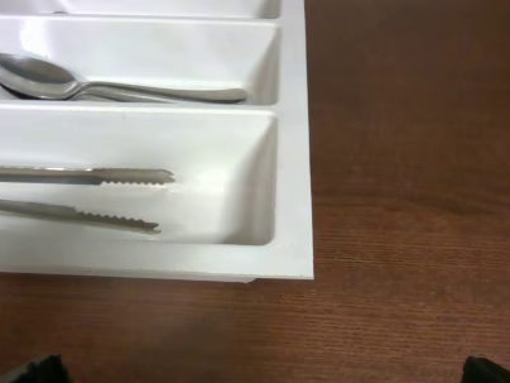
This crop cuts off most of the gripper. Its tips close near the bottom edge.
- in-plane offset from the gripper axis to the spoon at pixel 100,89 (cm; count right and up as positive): (-12, 4)
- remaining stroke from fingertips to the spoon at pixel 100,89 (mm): 254
